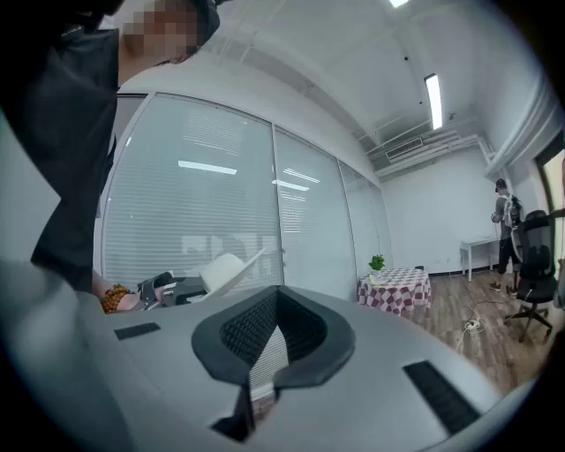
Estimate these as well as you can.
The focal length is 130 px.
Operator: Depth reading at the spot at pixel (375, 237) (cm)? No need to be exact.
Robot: The depth is 214 cm.
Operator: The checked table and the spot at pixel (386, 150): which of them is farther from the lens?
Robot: It would be the spot at pixel (386, 150).
